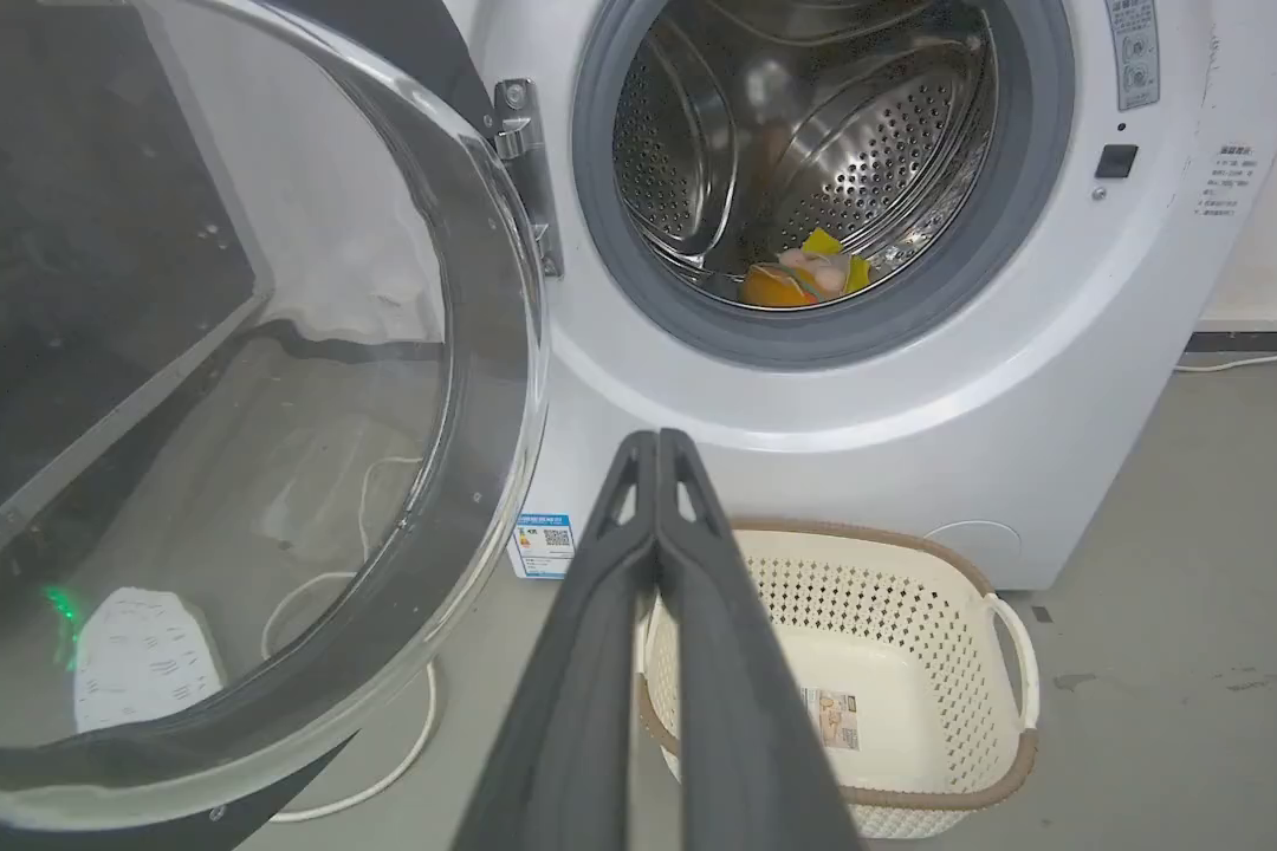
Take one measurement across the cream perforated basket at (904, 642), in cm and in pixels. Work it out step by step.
Physical size ≈ 24.6 cm
Edges: (857, 529), (975, 810)
Apparent size = √((975 − 857)² + (810 − 529)²) = 305 px
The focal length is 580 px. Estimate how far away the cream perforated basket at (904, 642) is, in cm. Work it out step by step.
Distance from the camera = focal length × physical size / apparent size = 580 × 24.6 / 305 = 46.8 cm
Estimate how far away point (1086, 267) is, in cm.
43.0
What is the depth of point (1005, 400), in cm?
48.5
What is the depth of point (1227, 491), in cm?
76.4
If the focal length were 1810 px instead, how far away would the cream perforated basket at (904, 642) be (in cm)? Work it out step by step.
Distance from the camera = focal length × physical size / apparent size = 1810 × 24.6 / 305 = 146.0 cm
